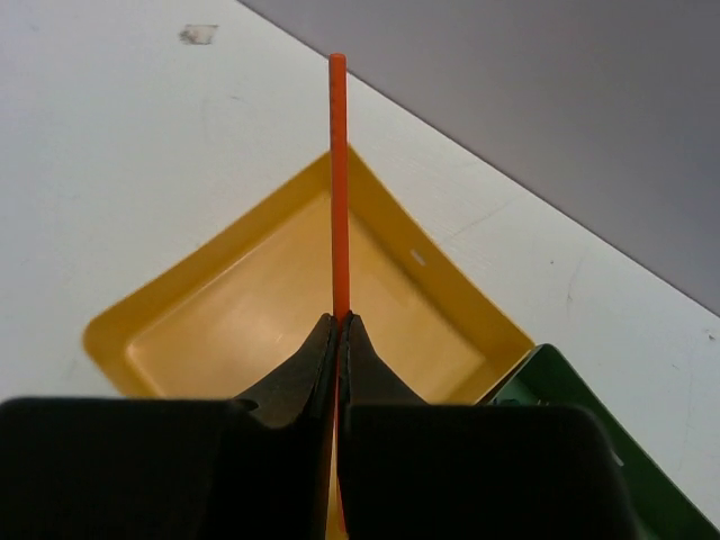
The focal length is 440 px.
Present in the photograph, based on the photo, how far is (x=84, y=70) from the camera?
0.342 metres

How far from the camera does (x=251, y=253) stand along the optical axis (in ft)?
1.053

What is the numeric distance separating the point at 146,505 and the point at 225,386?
28.1 cm

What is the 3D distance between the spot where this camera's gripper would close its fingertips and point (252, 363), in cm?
17.0

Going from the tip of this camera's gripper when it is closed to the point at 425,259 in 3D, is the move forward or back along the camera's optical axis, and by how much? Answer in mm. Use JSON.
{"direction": "forward", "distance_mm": 153}

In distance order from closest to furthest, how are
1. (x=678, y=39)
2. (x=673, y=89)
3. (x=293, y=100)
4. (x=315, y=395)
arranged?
1. (x=315, y=395)
2. (x=678, y=39)
3. (x=673, y=89)
4. (x=293, y=100)

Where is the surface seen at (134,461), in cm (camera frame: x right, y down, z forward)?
(-1.6, 1.3, 3.1)

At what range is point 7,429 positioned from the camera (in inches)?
1.27

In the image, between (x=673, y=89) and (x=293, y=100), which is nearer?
(x=673, y=89)

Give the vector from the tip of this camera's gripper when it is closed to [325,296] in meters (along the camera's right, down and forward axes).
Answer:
(-0.019, -0.002, 0.173)

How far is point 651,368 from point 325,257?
279 mm

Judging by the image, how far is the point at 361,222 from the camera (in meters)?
0.341

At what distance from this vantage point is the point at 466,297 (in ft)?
0.965

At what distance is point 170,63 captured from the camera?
0.357 meters

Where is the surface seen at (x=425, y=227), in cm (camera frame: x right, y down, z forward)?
(5.3, -3.9, 35.5)

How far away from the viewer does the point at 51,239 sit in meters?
0.302

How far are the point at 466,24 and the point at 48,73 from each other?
0.315 metres

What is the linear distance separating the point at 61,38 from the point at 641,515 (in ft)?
1.866

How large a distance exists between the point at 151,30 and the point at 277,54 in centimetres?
10.4

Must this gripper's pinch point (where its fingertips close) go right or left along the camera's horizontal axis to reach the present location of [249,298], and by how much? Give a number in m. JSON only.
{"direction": "left", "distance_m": 0.072}

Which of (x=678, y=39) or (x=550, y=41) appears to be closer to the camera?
(x=678, y=39)

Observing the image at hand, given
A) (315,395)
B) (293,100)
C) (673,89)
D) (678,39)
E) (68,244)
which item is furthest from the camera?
(293,100)

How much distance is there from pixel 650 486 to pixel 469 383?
130 millimetres

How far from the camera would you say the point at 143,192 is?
32.2 centimetres

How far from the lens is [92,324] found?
0.777ft

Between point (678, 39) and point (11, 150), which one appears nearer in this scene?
point (678, 39)

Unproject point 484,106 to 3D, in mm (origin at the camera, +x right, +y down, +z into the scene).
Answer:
(96, -132, 339)
